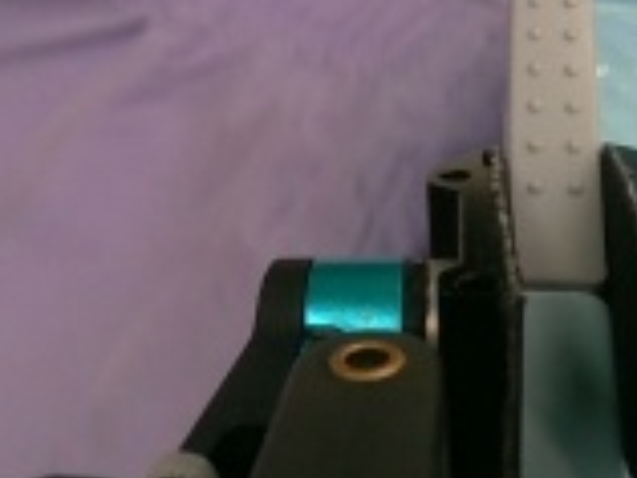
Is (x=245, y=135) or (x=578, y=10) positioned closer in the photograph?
(x=578, y=10)

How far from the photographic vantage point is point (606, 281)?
0.10 meters

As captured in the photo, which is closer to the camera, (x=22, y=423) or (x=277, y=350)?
(x=277, y=350)

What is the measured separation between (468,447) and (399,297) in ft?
0.05

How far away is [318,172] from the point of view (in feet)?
0.83

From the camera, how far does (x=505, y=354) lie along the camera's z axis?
0.08 meters

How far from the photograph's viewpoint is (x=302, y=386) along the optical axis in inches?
2.80

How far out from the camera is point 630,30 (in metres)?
0.24

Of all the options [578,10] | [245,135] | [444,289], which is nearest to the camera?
[444,289]

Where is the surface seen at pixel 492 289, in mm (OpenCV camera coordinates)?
(17, 5, 82)

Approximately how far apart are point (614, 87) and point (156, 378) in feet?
0.48

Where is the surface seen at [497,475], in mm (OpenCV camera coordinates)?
(17, 23, 84)

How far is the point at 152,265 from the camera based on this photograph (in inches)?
9.70

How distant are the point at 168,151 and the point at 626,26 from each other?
0.14 metres

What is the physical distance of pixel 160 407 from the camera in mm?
222

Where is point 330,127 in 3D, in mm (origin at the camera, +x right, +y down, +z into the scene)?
(5, -32, 258)

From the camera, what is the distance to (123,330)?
23.6cm

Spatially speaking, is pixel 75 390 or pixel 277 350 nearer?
pixel 277 350

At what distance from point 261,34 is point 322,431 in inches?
8.99

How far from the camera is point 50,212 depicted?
0.26 meters

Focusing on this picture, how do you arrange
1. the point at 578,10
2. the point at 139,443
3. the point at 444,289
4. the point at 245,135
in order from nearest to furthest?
the point at 444,289, the point at 578,10, the point at 139,443, the point at 245,135
